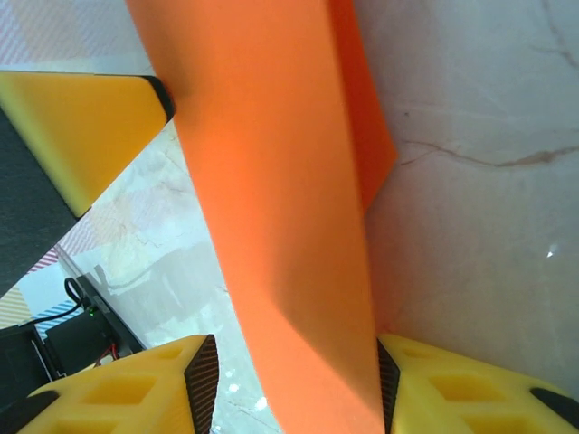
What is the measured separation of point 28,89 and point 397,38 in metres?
0.08

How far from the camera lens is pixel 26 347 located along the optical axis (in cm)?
37.7

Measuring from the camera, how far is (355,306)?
0.310 ft

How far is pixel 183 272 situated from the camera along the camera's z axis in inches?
7.72

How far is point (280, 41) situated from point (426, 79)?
0.04m

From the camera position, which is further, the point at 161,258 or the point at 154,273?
the point at 154,273

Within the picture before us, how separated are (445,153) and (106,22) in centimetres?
15.6

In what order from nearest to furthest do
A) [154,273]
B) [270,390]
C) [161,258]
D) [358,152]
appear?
[358,152]
[270,390]
[161,258]
[154,273]

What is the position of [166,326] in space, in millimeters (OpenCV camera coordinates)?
(-90, 82, 268)

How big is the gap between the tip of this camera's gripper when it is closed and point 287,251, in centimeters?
3.0

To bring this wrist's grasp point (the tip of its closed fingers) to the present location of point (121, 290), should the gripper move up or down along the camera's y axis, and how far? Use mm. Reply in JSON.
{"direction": "down", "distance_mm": 34}

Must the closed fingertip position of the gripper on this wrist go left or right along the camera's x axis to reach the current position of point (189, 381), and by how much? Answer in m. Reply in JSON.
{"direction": "left", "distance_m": 0.021}

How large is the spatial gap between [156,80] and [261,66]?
52mm

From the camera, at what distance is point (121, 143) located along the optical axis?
0.10m

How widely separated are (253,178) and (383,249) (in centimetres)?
4.5

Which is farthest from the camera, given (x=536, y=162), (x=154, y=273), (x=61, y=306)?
(x=61, y=306)

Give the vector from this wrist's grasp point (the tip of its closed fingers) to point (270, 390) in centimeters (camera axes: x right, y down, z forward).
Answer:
(-0.8, 4.4, 6.9)

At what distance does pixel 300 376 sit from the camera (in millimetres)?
132

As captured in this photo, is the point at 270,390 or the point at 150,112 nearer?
the point at 150,112

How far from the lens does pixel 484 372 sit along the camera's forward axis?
6.7cm

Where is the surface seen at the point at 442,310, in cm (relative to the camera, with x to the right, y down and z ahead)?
(3.6, 2.1, 8.1)

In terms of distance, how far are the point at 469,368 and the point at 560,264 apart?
2.6 cm

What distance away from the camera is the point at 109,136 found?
0.302 feet

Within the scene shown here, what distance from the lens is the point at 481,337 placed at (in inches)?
2.98

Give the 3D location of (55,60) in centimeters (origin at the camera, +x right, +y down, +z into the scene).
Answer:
(-14.9, -10.3, 22.8)

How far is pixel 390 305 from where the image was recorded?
0.09m

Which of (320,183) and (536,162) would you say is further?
(320,183)
